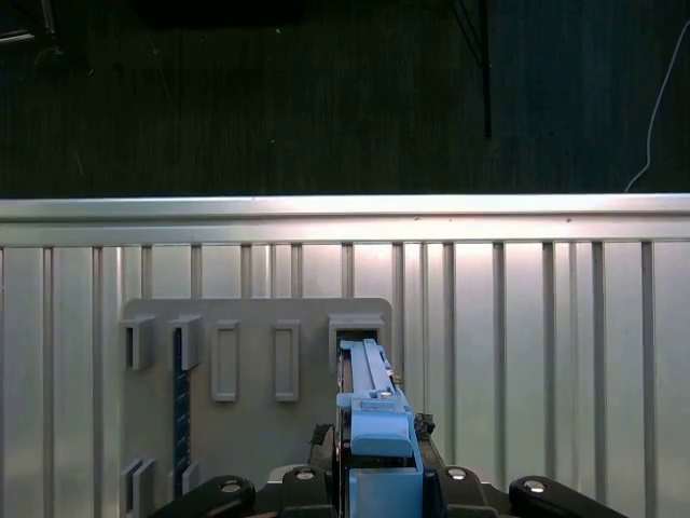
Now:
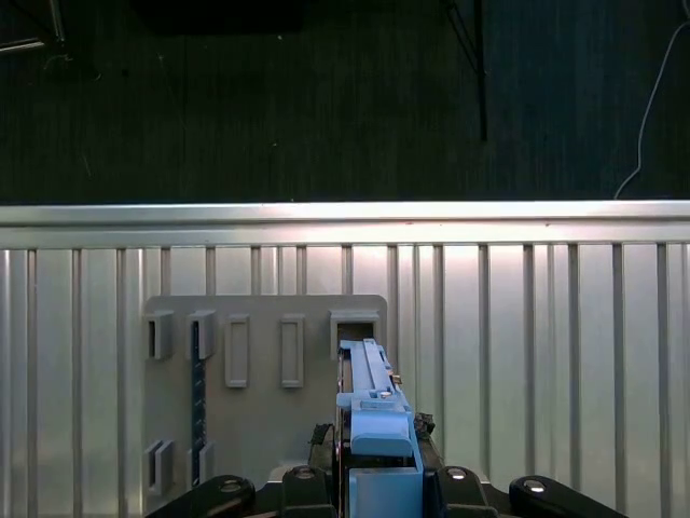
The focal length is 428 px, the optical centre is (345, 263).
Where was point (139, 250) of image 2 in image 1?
[117, 249]
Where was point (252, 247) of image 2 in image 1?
[242, 245]
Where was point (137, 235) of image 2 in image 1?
[115, 232]
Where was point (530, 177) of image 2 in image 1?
[536, 175]
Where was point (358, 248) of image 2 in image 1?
[360, 247]
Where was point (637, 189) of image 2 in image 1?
[647, 187]
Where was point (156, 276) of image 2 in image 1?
[136, 278]
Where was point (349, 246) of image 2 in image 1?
[350, 244]
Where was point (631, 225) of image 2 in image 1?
[662, 220]
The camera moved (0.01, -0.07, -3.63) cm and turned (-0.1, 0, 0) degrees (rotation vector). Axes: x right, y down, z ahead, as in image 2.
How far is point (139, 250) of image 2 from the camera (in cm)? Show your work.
Match in image 1: (117, 249)
Lens distortion: small
With the camera's turn undone = (117, 249) rotated by (0.1, 0, 0) degrees = (117, 248)
Parallax in x = 117 − 139 = -22 px
Pixels from centre = 117 − 345 = -228 px
Depth = (focal length × move right − pixels from centre × move ahead) ÷ parallax = (428 × 0.01 − (-228) × (-3.63)) ÷ (-22) = (4.28 − 827.64) ÷ (-22) = -823.36 ÷ (-22) = 37.4 cm
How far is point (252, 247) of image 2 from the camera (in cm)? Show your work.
Match in image 1: (242, 245)
Lens distortion: small
With the camera's turn undone = (242, 245) rotated by (0.1, 0, 0) degrees = (242, 244)
Parallax in x = 242 − 252 = -10 px
Pixels from centre = 242 − 345 = -103 px
Depth = (focal length × move right − pixels from centre × move ahead) ÷ parallax = (428 × 0.01 − (-103) × (-3.63)) ÷ (-10) = (4.28 − 373.89) ÷ (-10) = -369.61 ÷ (-10) = 37.0 cm
